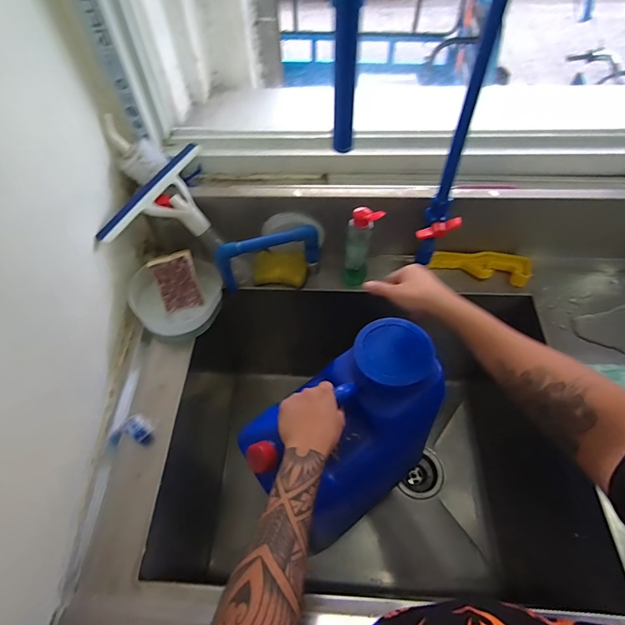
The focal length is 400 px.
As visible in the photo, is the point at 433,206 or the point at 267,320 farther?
the point at 267,320

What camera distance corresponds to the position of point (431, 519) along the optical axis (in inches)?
33.28

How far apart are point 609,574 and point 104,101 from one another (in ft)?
3.20

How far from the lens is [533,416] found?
429 mm

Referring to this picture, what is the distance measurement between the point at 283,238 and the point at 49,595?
559 millimetres

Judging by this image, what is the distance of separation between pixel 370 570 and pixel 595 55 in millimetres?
2416

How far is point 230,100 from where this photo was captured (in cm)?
88.6

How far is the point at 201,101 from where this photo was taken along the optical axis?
0.86m

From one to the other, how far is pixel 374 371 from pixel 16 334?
0.46 meters

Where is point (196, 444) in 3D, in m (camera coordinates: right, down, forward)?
(-0.257, 0.289, 0.869)

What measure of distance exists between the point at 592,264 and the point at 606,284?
0.04 meters

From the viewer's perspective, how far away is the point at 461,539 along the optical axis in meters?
0.83

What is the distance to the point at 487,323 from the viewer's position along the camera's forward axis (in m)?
0.47

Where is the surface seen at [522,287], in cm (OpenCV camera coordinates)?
(37.4, -4.6, 72.0)

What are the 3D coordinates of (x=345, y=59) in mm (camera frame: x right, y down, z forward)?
(24, -190, 293)

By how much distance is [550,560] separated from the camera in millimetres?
639

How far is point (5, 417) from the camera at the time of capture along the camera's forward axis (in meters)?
0.41

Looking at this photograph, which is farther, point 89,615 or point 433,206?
point 433,206

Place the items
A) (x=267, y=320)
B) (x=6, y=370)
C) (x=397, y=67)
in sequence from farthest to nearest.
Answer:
(x=397, y=67) > (x=267, y=320) > (x=6, y=370)

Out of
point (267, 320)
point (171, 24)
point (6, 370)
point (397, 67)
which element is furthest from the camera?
point (397, 67)

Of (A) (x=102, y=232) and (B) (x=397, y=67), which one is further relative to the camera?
(B) (x=397, y=67)

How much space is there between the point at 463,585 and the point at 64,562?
722 mm

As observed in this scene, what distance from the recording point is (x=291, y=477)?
17.91 inches
